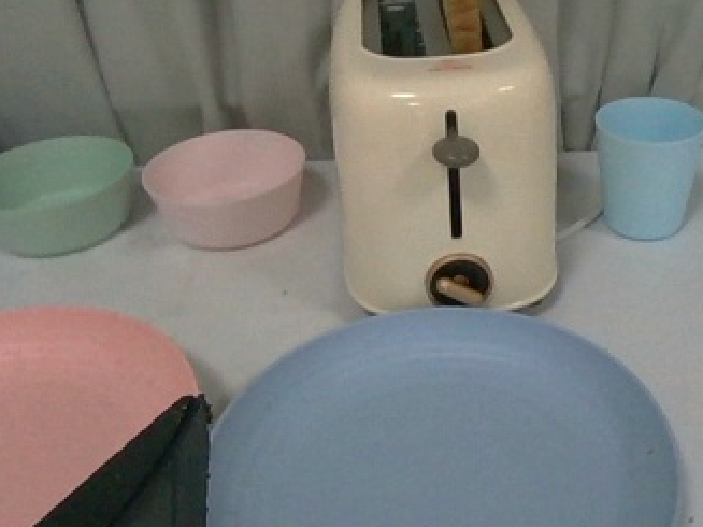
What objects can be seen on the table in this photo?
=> Two plates, two bowls, a toaster and a cup
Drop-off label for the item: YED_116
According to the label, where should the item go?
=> YED_116
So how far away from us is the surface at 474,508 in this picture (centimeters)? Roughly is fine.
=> Approximately 41 cm
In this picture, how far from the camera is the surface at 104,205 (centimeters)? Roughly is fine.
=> Approximately 65 cm
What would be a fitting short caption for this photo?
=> Pastel tableware around a toaster
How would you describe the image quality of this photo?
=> The image is somewhat soft and grainy, with muted indoor lighting.
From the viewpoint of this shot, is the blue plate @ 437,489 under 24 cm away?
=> No
